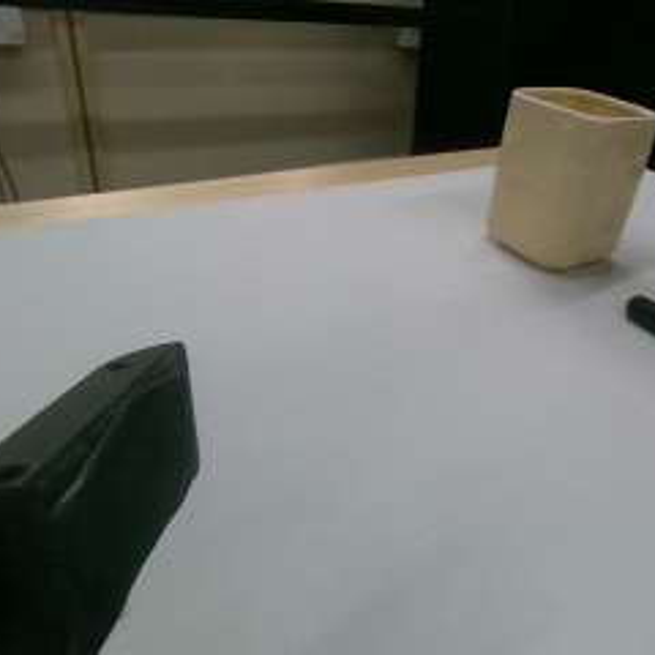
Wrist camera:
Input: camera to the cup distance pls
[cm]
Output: 36.1cm
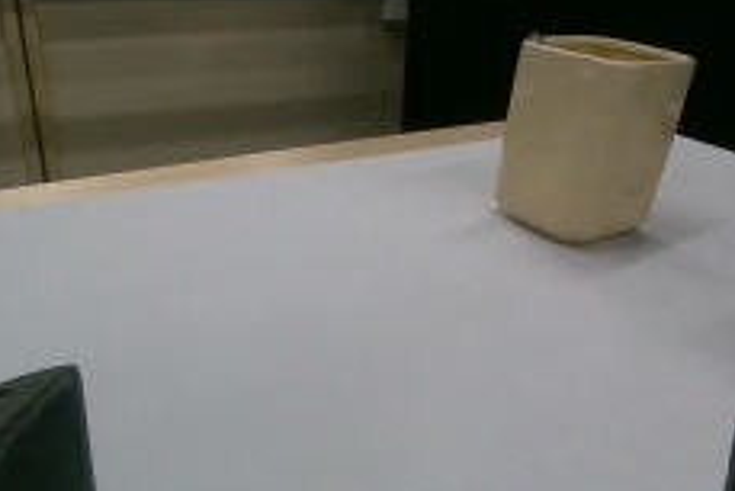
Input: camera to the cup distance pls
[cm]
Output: 37.9cm
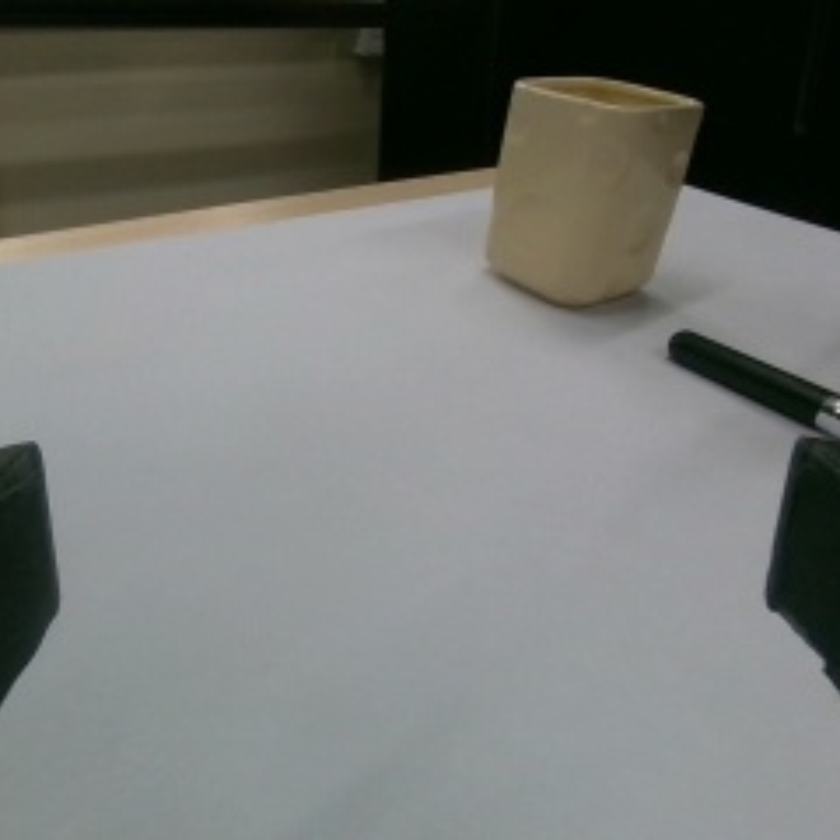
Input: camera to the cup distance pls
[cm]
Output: 36.9cm
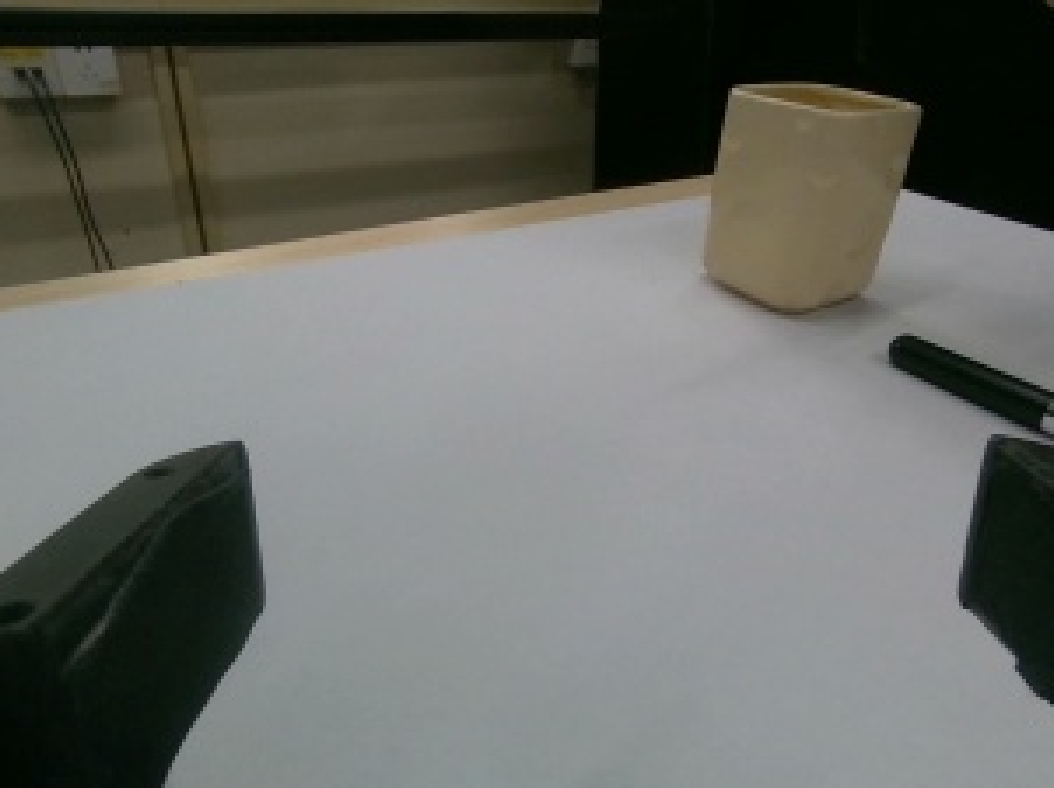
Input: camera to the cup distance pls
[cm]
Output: 37.0cm
